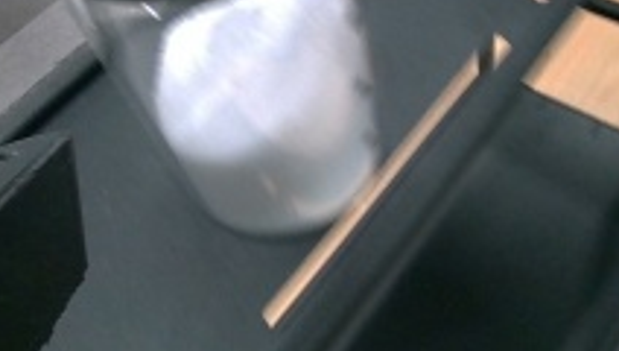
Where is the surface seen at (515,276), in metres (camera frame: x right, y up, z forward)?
(0.144, -0.070, 0.457)

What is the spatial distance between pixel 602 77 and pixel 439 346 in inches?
10.26

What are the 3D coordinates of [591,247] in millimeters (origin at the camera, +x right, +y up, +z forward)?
(199, -50, 458)

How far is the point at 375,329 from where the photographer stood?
45.7 centimetres

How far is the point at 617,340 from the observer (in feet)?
1.396

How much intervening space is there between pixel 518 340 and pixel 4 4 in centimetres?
174.1

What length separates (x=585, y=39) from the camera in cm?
54.3

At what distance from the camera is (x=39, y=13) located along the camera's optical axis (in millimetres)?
1688

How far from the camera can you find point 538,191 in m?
0.487

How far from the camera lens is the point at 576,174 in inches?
19.21

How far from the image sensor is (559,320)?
0.437m

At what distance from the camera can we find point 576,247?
0.460m

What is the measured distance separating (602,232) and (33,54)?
1.514 metres

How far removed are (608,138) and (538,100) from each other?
0.202 feet

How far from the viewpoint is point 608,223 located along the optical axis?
465 mm

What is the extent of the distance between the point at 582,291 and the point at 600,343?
0.036 metres

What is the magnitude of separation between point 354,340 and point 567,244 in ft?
0.547

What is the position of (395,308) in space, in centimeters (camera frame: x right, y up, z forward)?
(6.1, -9.3, 46.1)
